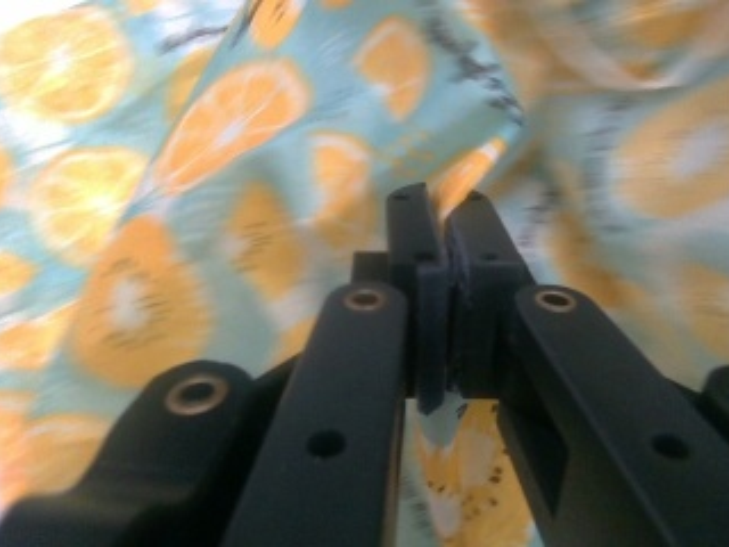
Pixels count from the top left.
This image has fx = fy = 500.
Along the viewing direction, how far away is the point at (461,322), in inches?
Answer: 3.4in.
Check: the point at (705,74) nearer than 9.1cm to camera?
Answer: Nope.
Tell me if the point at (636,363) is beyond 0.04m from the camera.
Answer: Yep.
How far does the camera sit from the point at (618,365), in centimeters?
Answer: 6.3cm.
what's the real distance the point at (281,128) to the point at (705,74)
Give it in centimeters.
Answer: 11.8cm.
